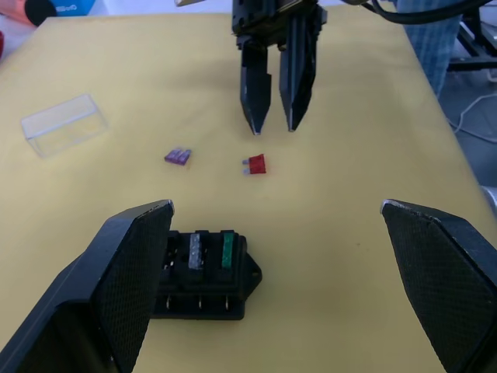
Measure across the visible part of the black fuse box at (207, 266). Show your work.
Physical size ≈ 4.8 cm
Endpoints: (206, 318), (208, 231)
Size in pixels = √((208 − 206)² + (318 − 231)²) = 87 px
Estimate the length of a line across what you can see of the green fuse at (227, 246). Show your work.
Physical size ≈ 2.0 cm
Endpoints: (226, 268), (229, 233)
Size in pixels = √((229 − 226)² + (268 − 233)²) = 35 px
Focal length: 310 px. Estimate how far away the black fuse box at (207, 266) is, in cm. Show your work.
Distance from the camera = focal length × physical size ÷ size in pixels = 310 × 4.8 ÷ 87 = 17.1 cm
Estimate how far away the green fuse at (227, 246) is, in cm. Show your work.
Distance from the camera = focal length × physical size ÷ size in pixels = 310 × 2.0 ÷ 35 = 17.7 cm
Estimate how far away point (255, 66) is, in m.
0.246
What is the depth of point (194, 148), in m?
0.268
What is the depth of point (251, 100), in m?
0.241
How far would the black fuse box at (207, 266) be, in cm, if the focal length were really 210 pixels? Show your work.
Distance from the camera = focal length × physical size ÷ size in pixels = 210 × 4.8 ÷ 87 = 11.6 cm
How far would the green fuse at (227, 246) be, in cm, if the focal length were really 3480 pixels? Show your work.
Distance from the camera = focal length × physical size ÷ size in pixels = 3480 × 2.0 ÷ 35 = 198.9 cm
